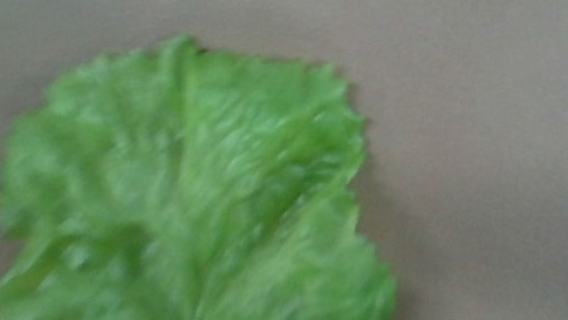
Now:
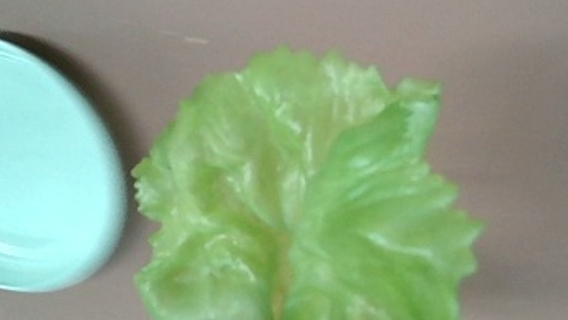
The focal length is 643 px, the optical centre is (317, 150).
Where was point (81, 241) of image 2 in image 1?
out of view
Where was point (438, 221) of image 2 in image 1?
moved
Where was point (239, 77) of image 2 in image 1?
moved
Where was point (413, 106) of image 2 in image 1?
moved
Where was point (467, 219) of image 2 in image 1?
moved
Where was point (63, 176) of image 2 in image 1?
out of view
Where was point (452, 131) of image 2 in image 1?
out of view
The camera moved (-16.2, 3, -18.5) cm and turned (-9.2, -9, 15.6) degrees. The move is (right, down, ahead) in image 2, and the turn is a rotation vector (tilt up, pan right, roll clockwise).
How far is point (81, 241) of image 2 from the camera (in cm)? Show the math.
In image 1: out of view, so can't triangulate
Estimated depth ≈ 46.6 cm
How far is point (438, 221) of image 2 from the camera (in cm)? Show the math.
In image 1: it moved, so can't triangulate
Estimated depth ≈ 16.9 cm
